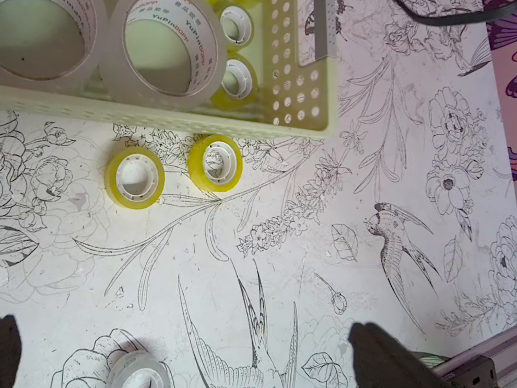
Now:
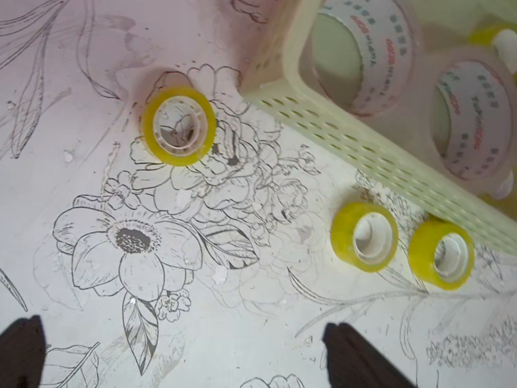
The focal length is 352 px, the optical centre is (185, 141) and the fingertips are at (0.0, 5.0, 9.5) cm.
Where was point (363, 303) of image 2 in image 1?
[162, 235]
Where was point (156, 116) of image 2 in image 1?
out of view
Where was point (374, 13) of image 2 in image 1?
out of view
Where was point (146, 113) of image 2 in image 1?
out of view
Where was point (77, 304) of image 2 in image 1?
out of view
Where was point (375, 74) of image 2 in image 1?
[86, 34]
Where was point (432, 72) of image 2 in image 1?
[122, 15]
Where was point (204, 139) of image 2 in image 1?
out of view
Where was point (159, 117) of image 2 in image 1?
out of view
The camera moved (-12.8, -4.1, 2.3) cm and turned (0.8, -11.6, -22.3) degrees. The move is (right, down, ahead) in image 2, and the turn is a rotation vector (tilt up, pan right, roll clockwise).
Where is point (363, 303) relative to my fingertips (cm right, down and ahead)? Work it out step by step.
Same point in image 1: (162, 235)
Lens distortion: small
Without the rotation = (162, 235) rotated by (-0.8, 11.6, 22.3) degrees = (197, 238)
Shift in x = 197 - 363 = -166 px
Pixels from centre = 197 - 185 = 12 px
Depth = (focal length * move right - pixels from centre * move ahead) / shift = (352 * (-12.8) - 12 * 2.3) / (-166) = (-4505.6 - 27.6) / (-166) = -4533.2 / (-166) = 27.3 cm
Right of the camera ≈ 13.9 cm
Down from the camera ≈ 11.8 cm
Offset = (right, down, depth) - fingertips = (13.9, 11.8, 27.3) - (0.0, 5.0, 9.5) = (13.9, 6.8, 17.8) cm
Would the fingertips close on that exact spot? no
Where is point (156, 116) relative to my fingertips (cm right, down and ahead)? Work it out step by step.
Same point in image 1: out of view, so can't triangulate
Depth ≈ 22.0 cm
Right of the camera ≈ -1.8 cm
Down from the camera ≈ -1.4 cm
Offset = (right, down, depth) - fingertips = (-1.8, -1.4, 22.0) - (0.0, 5.0, 9.5) = (-1.8, -6.4, 12.5) cm
Would the fingertips close on that exact spot? no
